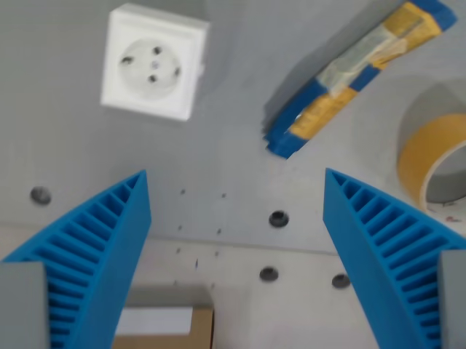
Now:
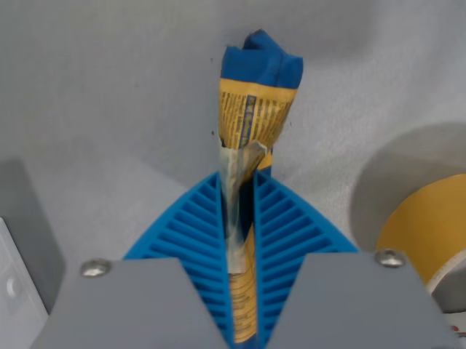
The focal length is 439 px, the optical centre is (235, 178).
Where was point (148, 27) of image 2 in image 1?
out of view
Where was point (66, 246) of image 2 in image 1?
[235, 64]
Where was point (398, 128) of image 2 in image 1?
[456, 74]
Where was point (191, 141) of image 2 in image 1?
[346, 30]
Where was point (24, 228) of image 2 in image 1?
[217, 40]
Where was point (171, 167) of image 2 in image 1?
[325, 41]
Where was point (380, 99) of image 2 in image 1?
[456, 53]
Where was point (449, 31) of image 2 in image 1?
out of view
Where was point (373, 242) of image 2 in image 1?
[408, 139]
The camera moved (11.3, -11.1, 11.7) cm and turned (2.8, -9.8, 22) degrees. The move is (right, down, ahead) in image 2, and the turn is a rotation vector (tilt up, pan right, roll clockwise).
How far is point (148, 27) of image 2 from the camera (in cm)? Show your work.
Match in image 1: out of view, so can't triangulate
Depth ≈ 18.4 cm
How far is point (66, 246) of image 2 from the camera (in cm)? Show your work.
Match in image 1: (235, 64)
Lens distortion: small
Without the rotation = (235, 64) rotated by (-2.8, 9.8, -22) degrees = (270, 80)
Disparity in x = 270 - 66 = 204 px
Pixels from centre = 270 - 235 = 35 px
Depth = (focal length × move right - pixels from centre × move ahead) / disparity = (439 × 11.3 - 35 × 11.7) / 204 = (4960.7 - 409.5) / 204 = 4551.2 / 204 = 22.3 cm
